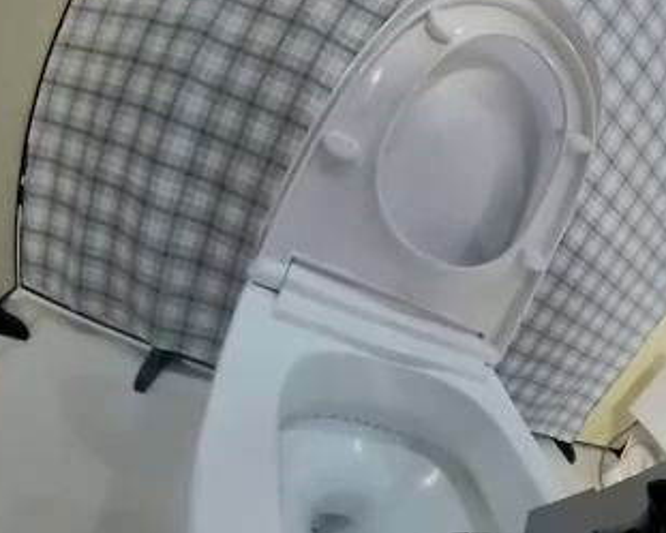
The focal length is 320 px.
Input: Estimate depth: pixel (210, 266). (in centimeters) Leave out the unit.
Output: 72.6
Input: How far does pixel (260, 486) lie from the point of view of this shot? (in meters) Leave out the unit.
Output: 0.171
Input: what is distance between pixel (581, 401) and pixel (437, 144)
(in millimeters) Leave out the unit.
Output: 1084
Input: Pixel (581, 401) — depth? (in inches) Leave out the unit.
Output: 34.3
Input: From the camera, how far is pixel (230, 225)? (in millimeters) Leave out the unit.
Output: 703
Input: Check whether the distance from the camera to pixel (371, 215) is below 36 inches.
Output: yes
